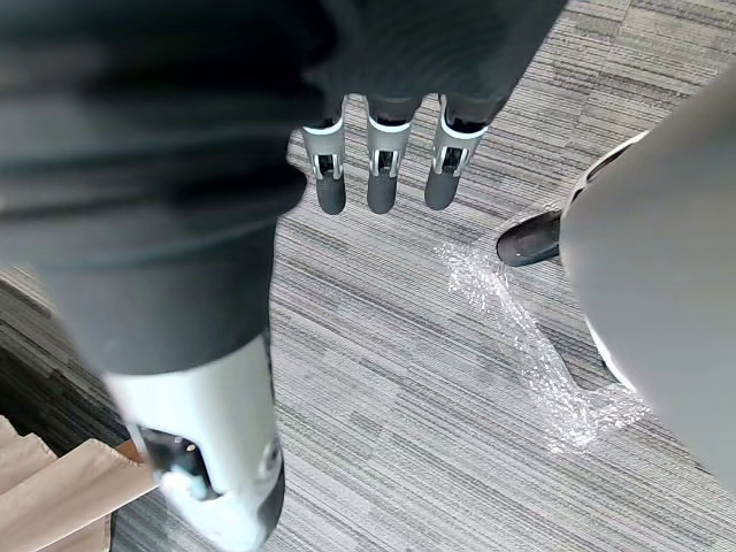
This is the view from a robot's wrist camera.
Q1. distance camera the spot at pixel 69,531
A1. Around 0.634 m.

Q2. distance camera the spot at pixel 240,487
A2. Around 0.071 m.

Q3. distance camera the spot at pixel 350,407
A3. Around 0.681 m.

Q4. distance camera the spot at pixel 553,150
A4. Around 0.499 m.

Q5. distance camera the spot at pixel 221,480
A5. Around 0.068 m.

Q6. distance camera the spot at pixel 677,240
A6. Around 0.128 m.

